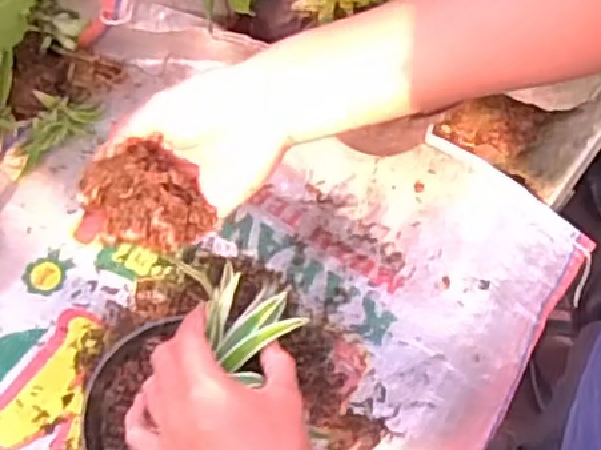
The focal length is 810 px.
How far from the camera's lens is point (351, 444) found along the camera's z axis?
68.3 centimetres

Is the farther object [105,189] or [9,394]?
[9,394]

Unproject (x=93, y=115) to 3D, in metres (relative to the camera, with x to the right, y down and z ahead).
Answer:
(-0.202, -0.108, 0.800)

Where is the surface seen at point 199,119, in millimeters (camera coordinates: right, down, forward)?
(-64, -67, 516)

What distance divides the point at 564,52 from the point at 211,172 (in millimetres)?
228

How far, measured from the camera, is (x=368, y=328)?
2.358 ft

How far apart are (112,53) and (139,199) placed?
1.223 ft

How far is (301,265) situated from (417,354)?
130 mm

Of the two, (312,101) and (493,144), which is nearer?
(312,101)

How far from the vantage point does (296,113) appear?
49.7 cm

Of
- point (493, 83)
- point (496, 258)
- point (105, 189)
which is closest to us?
point (493, 83)

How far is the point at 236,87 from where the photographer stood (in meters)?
0.50

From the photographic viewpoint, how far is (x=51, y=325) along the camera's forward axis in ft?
2.35

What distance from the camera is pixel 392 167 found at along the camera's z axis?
2.626ft

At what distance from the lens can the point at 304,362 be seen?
2.323 feet

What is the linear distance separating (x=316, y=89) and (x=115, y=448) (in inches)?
11.94

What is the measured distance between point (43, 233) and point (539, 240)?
467 millimetres

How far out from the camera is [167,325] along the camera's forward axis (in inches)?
24.07

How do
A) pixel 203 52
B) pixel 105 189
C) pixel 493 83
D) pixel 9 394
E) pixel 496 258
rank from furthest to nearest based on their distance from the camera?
pixel 203 52 > pixel 496 258 > pixel 9 394 > pixel 105 189 > pixel 493 83

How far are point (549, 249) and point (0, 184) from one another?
21.00 inches

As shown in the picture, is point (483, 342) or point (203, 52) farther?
point (203, 52)

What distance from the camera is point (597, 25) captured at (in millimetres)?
420

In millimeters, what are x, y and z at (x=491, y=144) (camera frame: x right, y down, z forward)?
(190, -80, 808)
